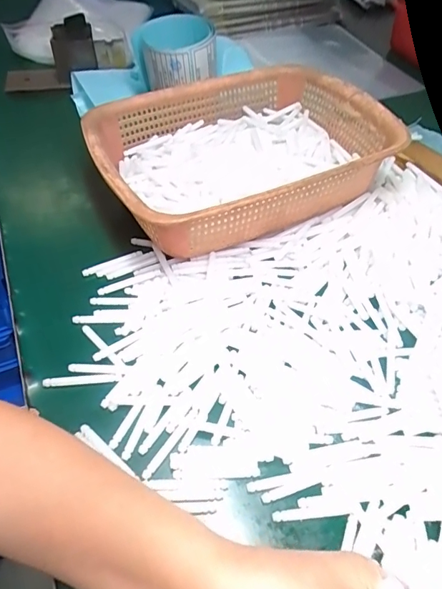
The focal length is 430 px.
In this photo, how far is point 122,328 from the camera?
0.36m

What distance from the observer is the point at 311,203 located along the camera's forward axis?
1.355 ft

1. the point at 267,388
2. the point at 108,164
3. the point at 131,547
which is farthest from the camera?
the point at 108,164

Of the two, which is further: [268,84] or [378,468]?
[268,84]

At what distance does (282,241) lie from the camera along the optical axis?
16.32 inches

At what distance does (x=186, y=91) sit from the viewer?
0.47 meters

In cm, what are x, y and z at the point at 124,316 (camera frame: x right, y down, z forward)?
(-8.4, 1.9, 37.2)

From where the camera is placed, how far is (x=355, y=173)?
16.07 inches

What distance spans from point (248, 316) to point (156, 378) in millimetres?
96

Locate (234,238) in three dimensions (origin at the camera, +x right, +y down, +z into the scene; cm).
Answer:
(1.2, -5.2, 40.0)

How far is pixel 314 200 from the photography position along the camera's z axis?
411 millimetres

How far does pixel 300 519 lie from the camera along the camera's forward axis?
0.921 feet

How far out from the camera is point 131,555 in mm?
207

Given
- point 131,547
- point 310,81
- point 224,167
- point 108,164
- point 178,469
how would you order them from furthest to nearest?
point 310,81 → point 224,167 → point 108,164 → point 178,469 → point 131,547

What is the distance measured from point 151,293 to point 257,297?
0.314 feet

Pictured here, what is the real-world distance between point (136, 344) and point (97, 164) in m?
0.17

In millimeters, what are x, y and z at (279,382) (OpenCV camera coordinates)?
(46, 70, 338)

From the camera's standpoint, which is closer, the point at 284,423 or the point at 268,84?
the point at 284,423

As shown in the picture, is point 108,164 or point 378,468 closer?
point 378,468

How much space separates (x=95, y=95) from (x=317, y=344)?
45.8 centimetres

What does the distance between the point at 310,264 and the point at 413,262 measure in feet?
0.32

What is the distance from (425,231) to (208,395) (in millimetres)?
271

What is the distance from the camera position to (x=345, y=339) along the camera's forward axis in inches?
14.28
